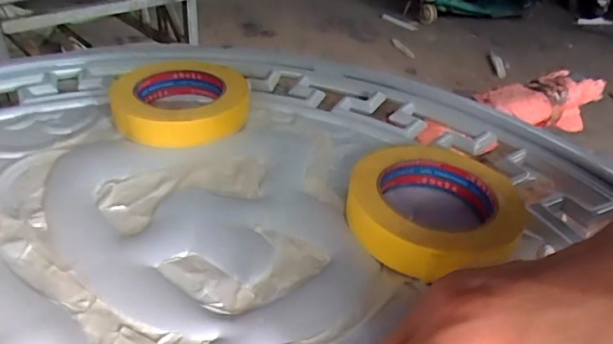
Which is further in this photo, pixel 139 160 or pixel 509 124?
pixel 509 124

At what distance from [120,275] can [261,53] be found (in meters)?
0.312

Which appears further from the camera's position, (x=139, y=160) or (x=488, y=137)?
(x=488, y=137)

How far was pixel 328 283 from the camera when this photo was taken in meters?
0.288

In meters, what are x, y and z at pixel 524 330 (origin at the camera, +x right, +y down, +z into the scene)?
(0.078, 0.057, 0.173)

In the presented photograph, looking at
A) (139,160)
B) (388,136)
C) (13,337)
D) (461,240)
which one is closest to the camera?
(13,337)

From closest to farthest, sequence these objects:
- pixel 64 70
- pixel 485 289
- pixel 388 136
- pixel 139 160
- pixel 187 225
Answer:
1. pixel 485 289
2. pixel 187 225
3. pixel 139 160
4. pixel 388 136
5. pixel 64 70

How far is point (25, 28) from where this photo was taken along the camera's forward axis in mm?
2131

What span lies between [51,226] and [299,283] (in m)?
0.167

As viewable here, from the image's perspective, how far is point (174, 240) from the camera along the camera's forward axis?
30.7 cm

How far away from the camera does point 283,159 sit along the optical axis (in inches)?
15.53

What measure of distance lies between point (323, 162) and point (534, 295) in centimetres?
23.2

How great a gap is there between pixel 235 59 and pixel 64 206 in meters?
0.266

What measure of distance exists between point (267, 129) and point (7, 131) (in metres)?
0.219

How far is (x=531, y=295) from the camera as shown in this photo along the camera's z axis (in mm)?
177

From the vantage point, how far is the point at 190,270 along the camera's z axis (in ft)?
0.946

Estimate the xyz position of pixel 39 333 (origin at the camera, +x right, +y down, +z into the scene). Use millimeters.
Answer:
(-137, 83, 248)

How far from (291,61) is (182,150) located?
0.642 feet

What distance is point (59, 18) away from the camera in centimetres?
219.4

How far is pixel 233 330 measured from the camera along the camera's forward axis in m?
0.253

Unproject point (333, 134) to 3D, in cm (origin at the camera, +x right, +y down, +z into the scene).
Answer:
(2.4, -3.4, 43.2)

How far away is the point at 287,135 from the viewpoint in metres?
0.429

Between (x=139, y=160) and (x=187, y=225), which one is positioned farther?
(x=139, y=160)
